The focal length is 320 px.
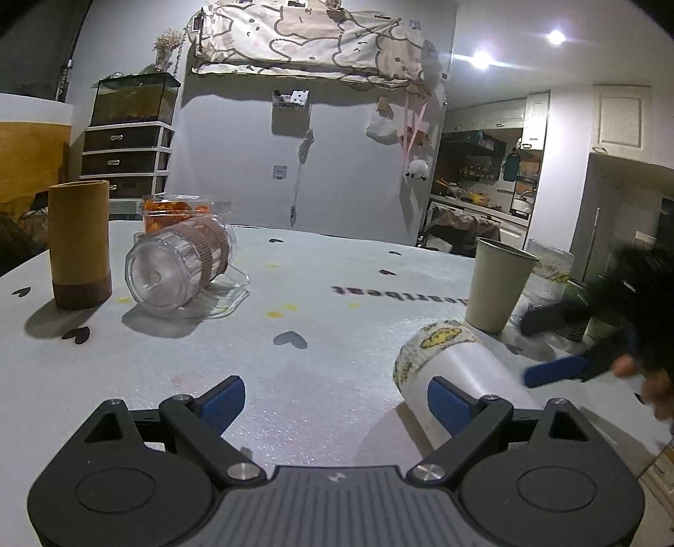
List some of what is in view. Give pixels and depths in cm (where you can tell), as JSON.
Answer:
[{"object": "clear ribbed cup", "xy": [181, 265]}, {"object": "upright beige paper cup", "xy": [499, 286], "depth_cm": 33.8}, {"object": "upright brown bamboo cup", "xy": [80, 243], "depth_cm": 22.3}, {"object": "white paper cup", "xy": [459, 370], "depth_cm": 15.0}, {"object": "table", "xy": [337, 295], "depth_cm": 39.2}]

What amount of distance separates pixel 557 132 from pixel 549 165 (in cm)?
27.3

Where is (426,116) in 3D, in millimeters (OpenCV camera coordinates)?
(402, -860, 1184)

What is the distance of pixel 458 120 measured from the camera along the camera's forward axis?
2.834 metres

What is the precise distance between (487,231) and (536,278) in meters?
1.231

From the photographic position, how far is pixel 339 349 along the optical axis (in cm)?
27.2

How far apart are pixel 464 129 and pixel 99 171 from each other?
3244 mm

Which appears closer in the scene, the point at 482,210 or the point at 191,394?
the point at 191,394

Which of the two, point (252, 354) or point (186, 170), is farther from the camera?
point (186, 170)

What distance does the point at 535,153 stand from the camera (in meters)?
1.876

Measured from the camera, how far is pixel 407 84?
1076 mm

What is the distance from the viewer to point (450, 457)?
65 mm

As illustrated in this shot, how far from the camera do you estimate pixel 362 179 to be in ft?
4.183

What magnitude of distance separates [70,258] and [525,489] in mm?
351

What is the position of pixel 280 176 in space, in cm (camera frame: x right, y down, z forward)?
(-23.2, -54.6, 121.2)

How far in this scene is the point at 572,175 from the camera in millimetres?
1484

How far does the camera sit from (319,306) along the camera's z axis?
349mm

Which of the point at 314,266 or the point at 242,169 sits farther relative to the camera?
the point at 242,169
